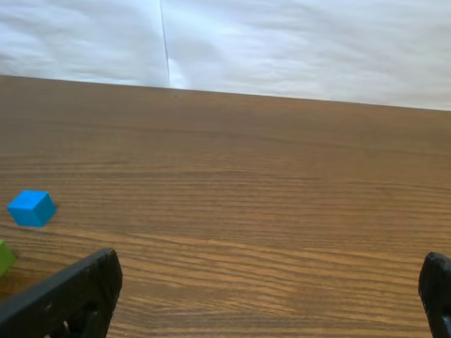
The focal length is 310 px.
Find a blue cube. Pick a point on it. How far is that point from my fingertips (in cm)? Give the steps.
Where the fingertips would meet: at (269, 266), depth: about 9.9 cm
Blue cube: at (32, 209), depth: about 30.5 cm
Ahead = object depth - fingertip depth = 30.5 - 9.9 = 20.6 cm
Right of the fingertips: about -23.6 cm
Down from the fingertips: about 0.7 cm
Straight-line distance = sqrt(ahead^2 + right^2 + down^2) = sqrt(20.6^2 + (-23.6)^2 + 0.7^2) = 31.3 cm
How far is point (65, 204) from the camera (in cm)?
34.5
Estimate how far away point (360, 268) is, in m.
0.295
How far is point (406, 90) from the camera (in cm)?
59.5
